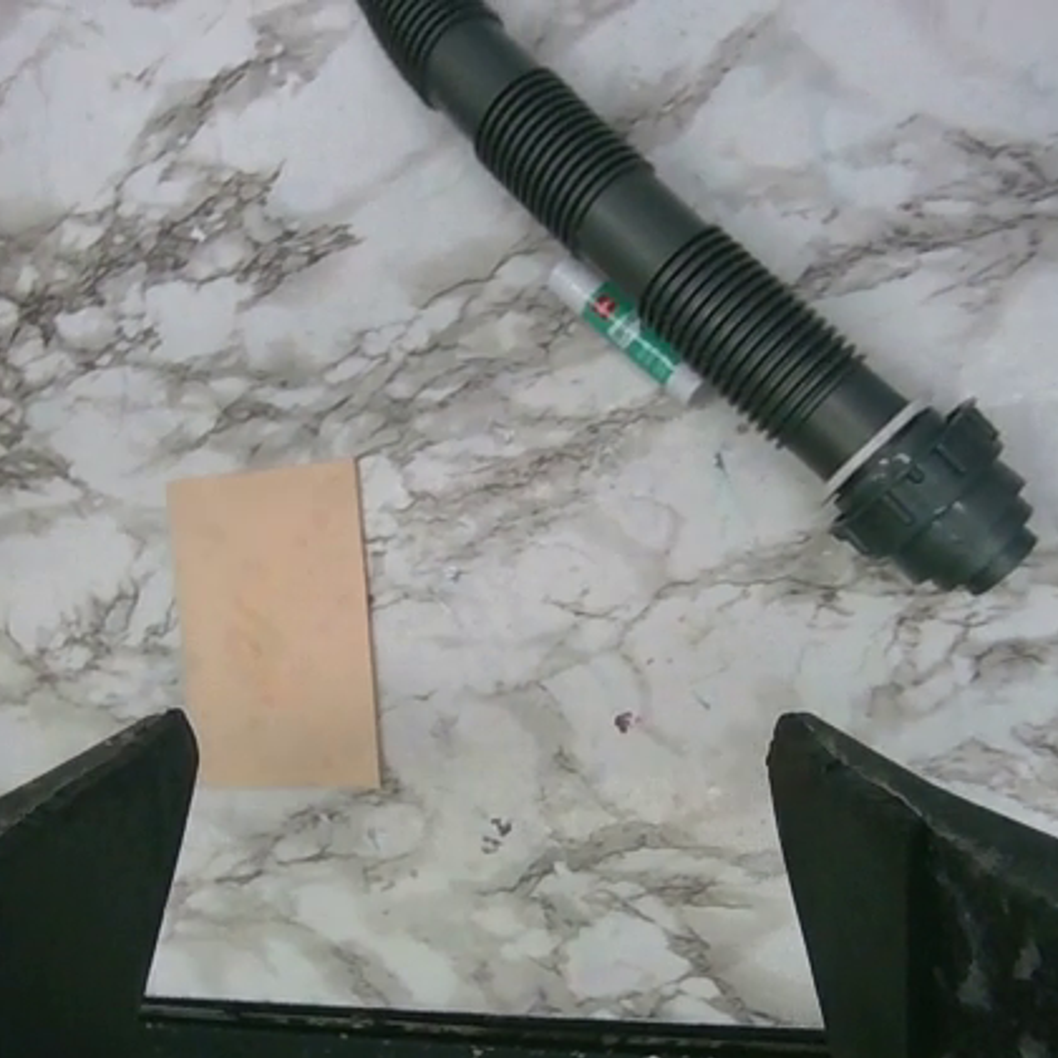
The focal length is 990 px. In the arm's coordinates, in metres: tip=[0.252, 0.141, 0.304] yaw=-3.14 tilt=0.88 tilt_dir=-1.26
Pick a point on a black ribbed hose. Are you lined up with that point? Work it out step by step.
Black ribbed hose: at (925, 497)
Going straight down, the gripper lands at: (742, 625)
Gap right in the picture ≈ 0.071 m
Gap up in the picture ≈ 0.049 m
Picture right, in the arm's axes = (cos(yaw), sin(yaw)) = (cos(-3.14), sin(-3.14)) = (-1.000, -0.002)
Picture up, in the arm's axes = (-sin(yaw), cos(yaw)) = (0.002, -1.000)
Move = gap right × picture right + gap up × picture up = 0.071 × (-1.000, -0.002) + 0.049 × (0.002, -1.000) = (-0.071, -0.049) m
Target = tip + move = (0.252, 0.141) + (-0.071, -0.049) = (0.181, 0.092) m
Distance to move = √((-0.071)² + (-0.049)²) = 0.086 m
Lined up (within 0.02 m)? 0.086 ≥ 0.02, so no
